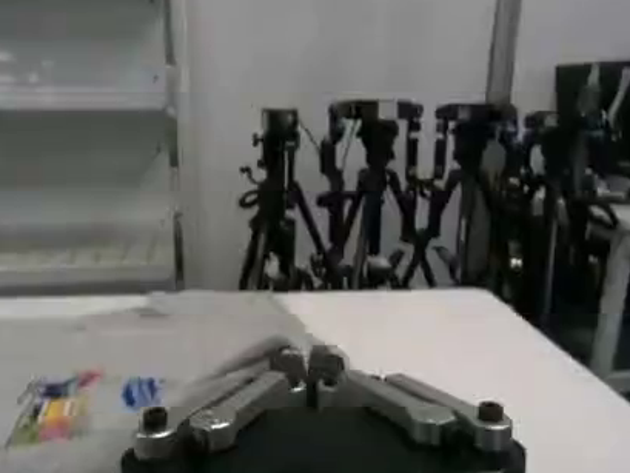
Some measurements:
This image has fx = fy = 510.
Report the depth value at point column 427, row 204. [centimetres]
Maybe 156.7 cm.
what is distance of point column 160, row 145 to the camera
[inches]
55.9 in, roughly.
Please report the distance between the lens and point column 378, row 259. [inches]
Point column 378, row 259 sits about 56.0 in away.
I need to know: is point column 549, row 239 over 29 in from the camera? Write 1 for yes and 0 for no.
1
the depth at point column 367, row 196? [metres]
I'd estimate 1.337 m.
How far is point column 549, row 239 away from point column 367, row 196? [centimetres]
Straight line: 52.4 cm.
